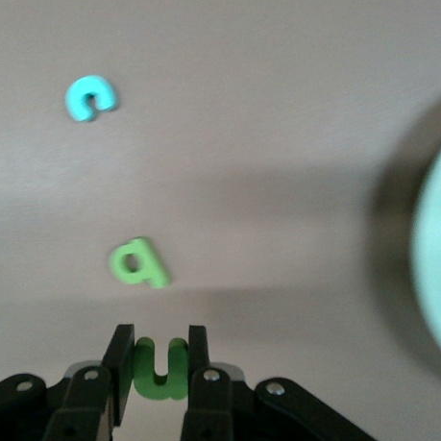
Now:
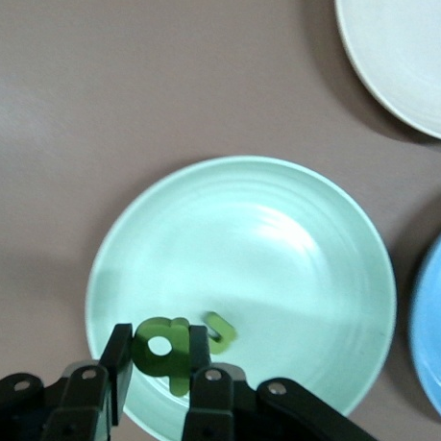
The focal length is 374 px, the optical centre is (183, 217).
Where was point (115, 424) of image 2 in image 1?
on the gripper
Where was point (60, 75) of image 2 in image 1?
[287, 41]
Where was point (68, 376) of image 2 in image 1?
on the gripper
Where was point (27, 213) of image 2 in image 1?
[293, 207]
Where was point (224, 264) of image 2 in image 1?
out of view
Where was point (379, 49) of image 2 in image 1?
out of view
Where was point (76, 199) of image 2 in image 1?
[343, 174]
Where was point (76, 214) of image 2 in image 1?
[347, 191]
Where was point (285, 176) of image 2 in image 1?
out of view
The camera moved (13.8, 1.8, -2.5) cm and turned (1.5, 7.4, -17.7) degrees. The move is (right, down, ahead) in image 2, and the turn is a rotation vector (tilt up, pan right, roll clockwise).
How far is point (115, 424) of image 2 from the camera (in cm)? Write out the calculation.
Same point in image 1: it moves with the camera, so can't triangulate
Depth ≈ 12.9 cm
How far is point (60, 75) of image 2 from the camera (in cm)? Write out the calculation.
Same point in image 1: (287, 41)
Lens distortion: small
Without the rotation = (287, 41) rotated by (-1.5, -7.4, 17.7) degrees = (281, 89)
Parallax in x = 281 - 60 = 221 px
Pixels from centre = 281 - 183 = 98 px
Depth = (focal length × move right - pixels from centre × move ahead) / parallax = (374 × 13.8 - 98 × (-2.5)) / 221 = (5161.2 - (-245)) / 221 = 5406.2 / 221 = 24.5 cm
